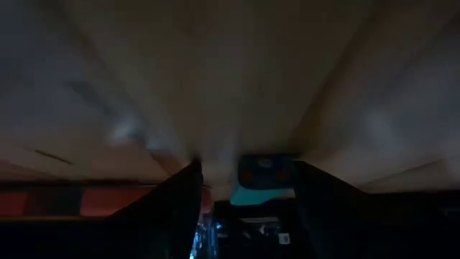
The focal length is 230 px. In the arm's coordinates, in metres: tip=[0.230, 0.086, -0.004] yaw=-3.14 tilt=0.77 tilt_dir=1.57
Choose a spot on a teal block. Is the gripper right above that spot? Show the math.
Teal block: at (265, 176)
Spot straight below the gripper: (253, 172)
Offset right in the picture ~ 0.003 m
Offset up in the picture ~ 0.013 m
Picture right, in the arm's axes = (cos(yaw), sin(yaw)) = (cos(-3.14), sin(-3.14)) = (-1.000, -0.002)
Picture up, in the arm's axes = (-sin(yaw), cos(yaw)) = (0.002, -1.000)
Move = offset right * picture right + offset up * picture up = 0.003 * (-1.000, -0.002) + 0.013 * (0.002, -1.000) = (-0.003, -0.013) m
New position = tip + move = (0.230, 0.086) + (-0.003, -0.013) = (0.227, 0.073) m
Length of the move = sqrt((-0.003)**2 + (-0.013)**2) = 0.013 m
Lined up (within 0.02 m)? 0.013 < 0.02, so yes
